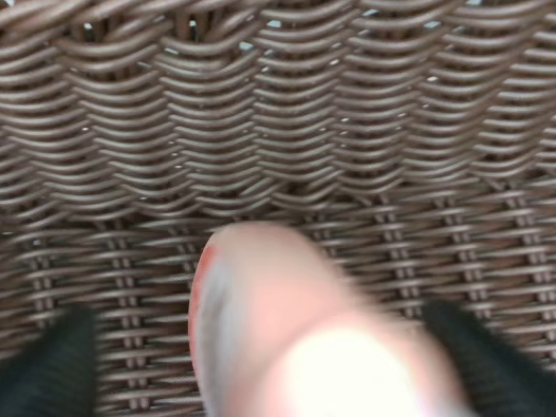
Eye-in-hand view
Q: Which way, up or down in the wrist camera picture, should the jaws move so they point straight at the dark basket at (236, 121)?
A. up
B. down
A: A
Q: How far do I need to slide sideways to line up with the dark basket at (236, 121) in centimeters?
A: left by 0.4 centimeters
Q: What forward advance puts the fingertips level with the dark basket at (236, 121)?
A. 1.1 centimeters
B. 1.8 centimeters
C. 3.0 centimeters
D. 5.0 centimeters
A: D
